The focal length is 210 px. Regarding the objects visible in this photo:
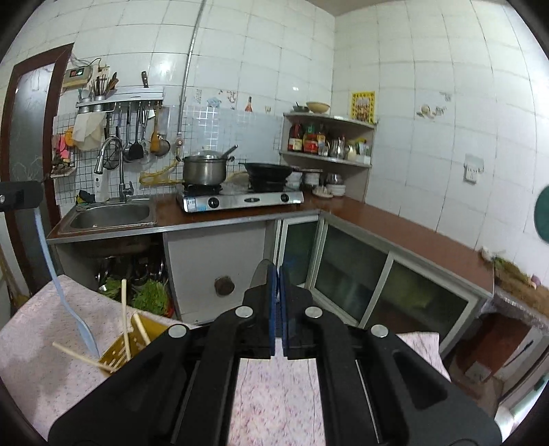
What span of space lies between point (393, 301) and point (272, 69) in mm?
1799

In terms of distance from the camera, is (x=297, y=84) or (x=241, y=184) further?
(x=297, y=84)

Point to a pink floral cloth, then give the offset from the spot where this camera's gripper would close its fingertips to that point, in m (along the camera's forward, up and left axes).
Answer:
(275, 395), offset (0.129, -0.253, 0.000)

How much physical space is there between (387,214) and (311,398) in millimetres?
1400

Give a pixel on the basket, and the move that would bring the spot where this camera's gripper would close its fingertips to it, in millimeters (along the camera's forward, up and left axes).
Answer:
(118, 353), offset (49, -142, 206)

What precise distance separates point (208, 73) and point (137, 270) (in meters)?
1.43

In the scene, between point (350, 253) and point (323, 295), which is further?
point (323, 295)

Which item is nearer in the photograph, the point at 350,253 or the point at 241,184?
the point at 350,253

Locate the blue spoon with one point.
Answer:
(57,278)

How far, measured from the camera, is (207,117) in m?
1.28

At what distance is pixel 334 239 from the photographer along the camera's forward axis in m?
1.28

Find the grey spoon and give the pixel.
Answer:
(260, 274)

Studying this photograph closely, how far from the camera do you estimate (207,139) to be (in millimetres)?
1340

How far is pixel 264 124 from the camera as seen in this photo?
5.046 feet

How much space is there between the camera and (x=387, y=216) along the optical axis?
52.69 inches

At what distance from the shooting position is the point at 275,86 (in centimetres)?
146.4

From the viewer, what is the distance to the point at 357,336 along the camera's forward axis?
0.07 m

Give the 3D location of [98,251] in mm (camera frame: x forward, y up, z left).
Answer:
(730, -157, 825)

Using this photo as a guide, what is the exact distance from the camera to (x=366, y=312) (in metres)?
1.04

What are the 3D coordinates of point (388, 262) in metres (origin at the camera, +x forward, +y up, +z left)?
(0.923, -0.216, -0.565)

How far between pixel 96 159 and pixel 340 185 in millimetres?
1856
